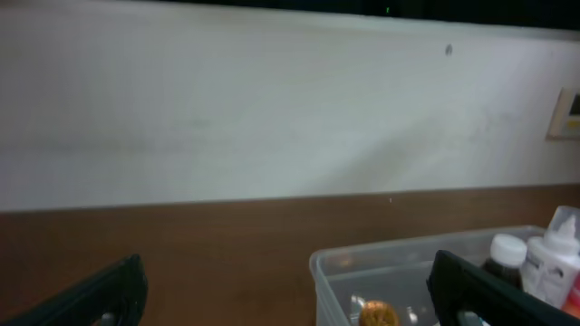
[request] Seen from my wrist camera, is the white bottle above or below my line, and how far in inches?
[reply] 6.9 down
[request] How far does the hand need to go straight ahead to be even with the white cap seen at (508, 249) in inches? Just the number.
[reply] 6.6
[request] Lining up with the container seen at (379, 271) — what's the left/right and up/down move for the gripper in inches?
[reply] 4.0 to the right and 7.4 down
[request] how far in front of the tool tip is the container seen at (379, 271), along the approach
Use inches. Just the number.
[reply] 7.0
